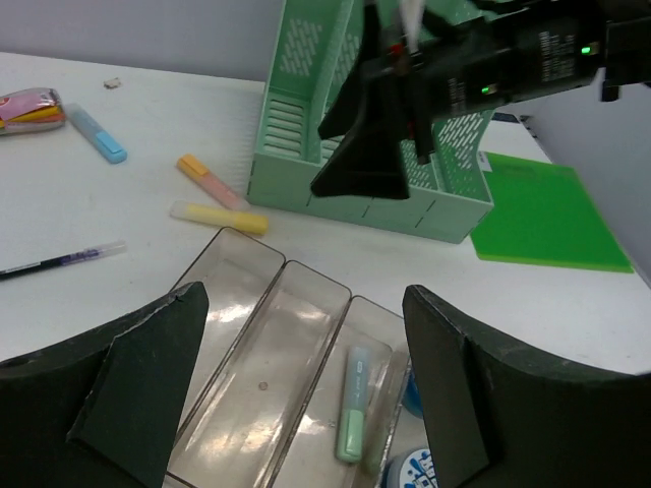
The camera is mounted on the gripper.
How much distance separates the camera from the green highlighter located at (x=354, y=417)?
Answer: 39.2 centimeters
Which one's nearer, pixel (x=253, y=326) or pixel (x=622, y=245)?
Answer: pixel (x=253, y=326)
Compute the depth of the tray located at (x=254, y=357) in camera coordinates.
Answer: 41.6 centimeters
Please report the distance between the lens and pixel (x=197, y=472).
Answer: 34.3 centimeters
